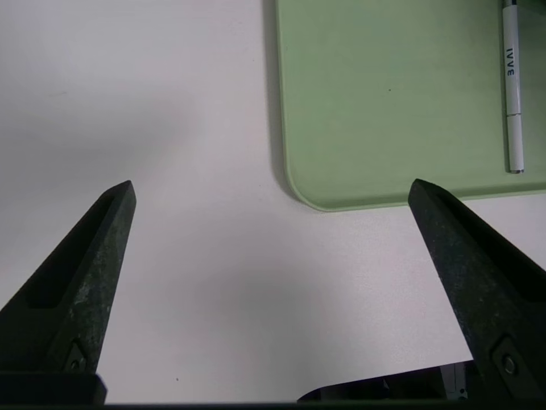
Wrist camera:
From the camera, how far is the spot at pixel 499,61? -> 305 millimetres
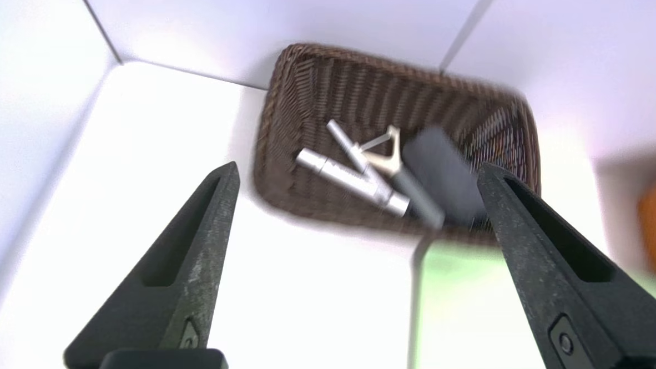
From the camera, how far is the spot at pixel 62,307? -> 367 millimetres
